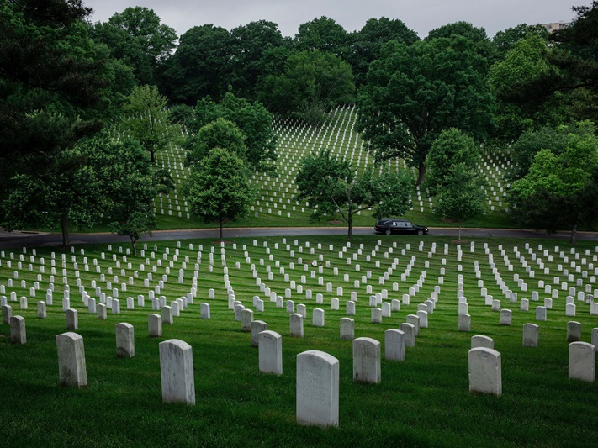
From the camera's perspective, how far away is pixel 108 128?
50.7 meters

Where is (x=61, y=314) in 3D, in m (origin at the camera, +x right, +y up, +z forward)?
(-7.36, -2.82, 17.88)

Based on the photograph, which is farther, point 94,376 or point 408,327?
point 408,327

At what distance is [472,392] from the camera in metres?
8.03

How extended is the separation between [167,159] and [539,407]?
58.3m

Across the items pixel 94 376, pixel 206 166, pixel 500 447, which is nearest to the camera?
pixel 500 447

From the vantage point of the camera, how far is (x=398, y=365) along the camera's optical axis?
32.3 ft

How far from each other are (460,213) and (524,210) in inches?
945

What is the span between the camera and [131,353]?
33.3 feet

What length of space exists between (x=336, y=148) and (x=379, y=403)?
206 feet

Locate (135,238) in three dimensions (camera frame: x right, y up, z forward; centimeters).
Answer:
(-928, -81, 3274)

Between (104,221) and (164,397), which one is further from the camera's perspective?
(104,221)

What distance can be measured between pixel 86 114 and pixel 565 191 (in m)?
34.8

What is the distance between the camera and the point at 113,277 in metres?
26.8

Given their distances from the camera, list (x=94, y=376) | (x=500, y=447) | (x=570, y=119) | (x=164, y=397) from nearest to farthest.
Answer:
(x=500, y=447)
(x=164, y=397)
(x=94, y=376)
(x=570, y=119)

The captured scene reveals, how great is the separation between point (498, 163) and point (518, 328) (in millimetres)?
48543

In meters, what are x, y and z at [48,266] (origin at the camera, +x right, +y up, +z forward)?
(-12.81, -2.15, 29.43)

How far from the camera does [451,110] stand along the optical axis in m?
50.3

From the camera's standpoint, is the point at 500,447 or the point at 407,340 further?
the point at 407,340

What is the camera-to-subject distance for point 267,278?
91.2 ft

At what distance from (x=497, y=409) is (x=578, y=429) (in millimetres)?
996

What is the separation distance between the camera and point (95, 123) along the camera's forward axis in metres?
15.9

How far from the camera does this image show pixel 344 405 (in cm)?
730
